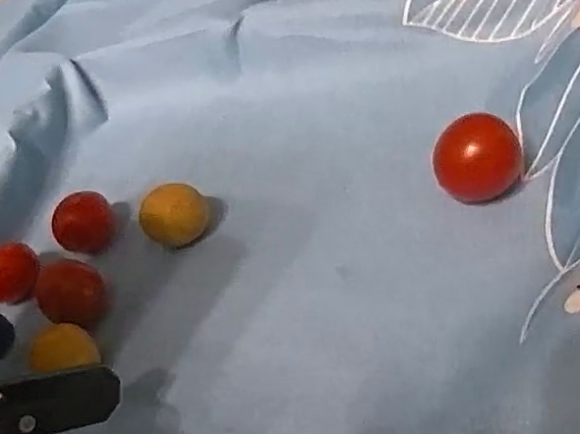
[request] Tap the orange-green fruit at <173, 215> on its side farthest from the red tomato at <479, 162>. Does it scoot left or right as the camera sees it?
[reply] Right.
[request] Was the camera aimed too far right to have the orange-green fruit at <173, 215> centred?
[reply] Yes.
